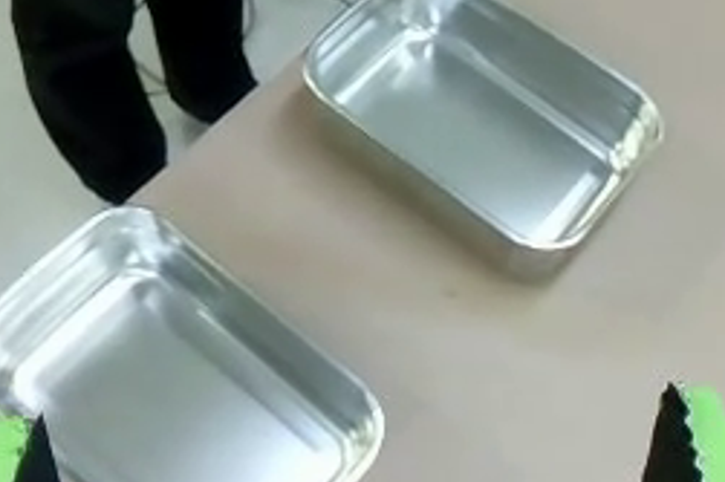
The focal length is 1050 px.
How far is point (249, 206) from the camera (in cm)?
58.5
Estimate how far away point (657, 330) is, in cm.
54.6
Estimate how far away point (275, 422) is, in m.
0.52
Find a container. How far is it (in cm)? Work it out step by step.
Pixel: (492, 122)
Endpoints: (348, 11), (609, 207)
Apparent size = √((609 - 348)² + (207 - 11)²) = 326 px
Physical size ≈ 18.6 cm
Depth = focal length · physical size / apparent size = 1050 · 18.6 / 326 = 59.9 cm
